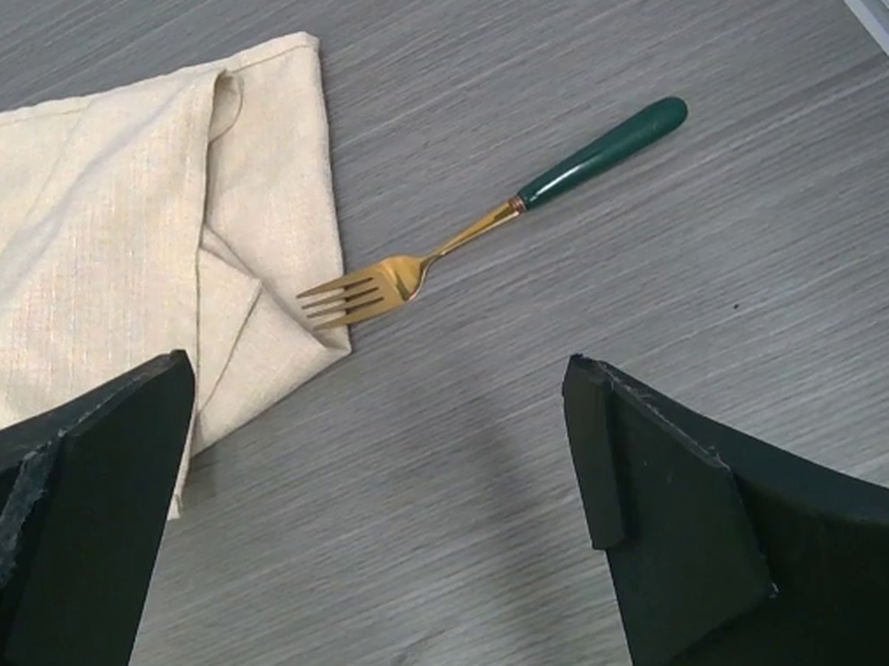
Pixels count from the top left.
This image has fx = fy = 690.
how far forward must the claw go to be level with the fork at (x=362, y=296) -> 119 millimetres
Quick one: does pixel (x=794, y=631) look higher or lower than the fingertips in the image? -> Lower
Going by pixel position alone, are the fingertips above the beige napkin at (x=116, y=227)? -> No
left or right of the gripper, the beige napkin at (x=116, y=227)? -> Left
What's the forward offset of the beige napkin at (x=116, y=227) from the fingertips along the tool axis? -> 152 millimetres
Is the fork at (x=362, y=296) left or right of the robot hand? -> Left
